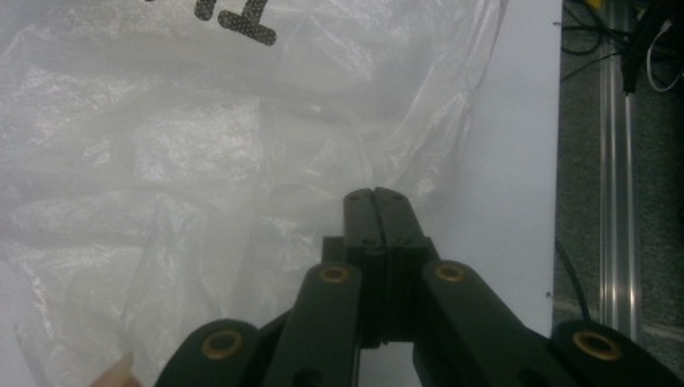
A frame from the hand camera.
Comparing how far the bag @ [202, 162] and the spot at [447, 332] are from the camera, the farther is the bag @ [202, 162].
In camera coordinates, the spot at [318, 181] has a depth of 14 cm.
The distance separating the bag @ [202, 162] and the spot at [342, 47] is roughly 8 cm.
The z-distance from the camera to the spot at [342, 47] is 16 cm.
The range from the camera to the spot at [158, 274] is 12 cm.
